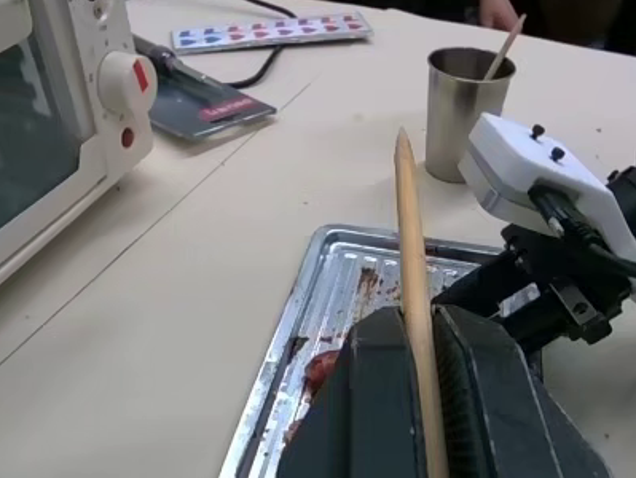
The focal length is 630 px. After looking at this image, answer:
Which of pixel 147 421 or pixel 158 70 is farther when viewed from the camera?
pixel 158 70

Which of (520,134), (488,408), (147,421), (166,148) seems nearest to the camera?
(488,408)

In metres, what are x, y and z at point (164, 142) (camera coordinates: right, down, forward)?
(-0.118, -0.073, 0.505)

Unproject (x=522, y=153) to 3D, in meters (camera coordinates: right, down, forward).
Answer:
(0.074, -0.031, 0.226)

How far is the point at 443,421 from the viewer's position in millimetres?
76

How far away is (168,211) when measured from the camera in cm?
43.2

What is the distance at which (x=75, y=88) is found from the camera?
37.1 cm

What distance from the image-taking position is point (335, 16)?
2.281 ft

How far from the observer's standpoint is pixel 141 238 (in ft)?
1.342

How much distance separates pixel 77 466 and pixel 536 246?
223 mm

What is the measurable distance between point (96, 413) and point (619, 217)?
248 millimetres

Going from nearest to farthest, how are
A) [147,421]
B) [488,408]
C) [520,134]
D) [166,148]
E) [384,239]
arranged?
[488,408] → [520,134] → [147,421] → [384,239] → [166,148]

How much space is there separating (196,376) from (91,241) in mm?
139

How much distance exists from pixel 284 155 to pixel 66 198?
170 millimetres

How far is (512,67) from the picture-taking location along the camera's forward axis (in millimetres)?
442

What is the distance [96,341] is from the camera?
1.109 feet

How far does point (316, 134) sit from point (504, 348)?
0.453 meters

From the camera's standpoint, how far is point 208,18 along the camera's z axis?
0.721 metres

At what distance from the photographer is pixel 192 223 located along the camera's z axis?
421mm

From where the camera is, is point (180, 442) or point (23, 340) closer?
point (180, 442)

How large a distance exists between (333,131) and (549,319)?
0.293m

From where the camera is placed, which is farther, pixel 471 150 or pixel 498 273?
pixel 498 273

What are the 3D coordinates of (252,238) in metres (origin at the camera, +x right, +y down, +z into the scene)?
(-0.041, 0.000, 0.407)
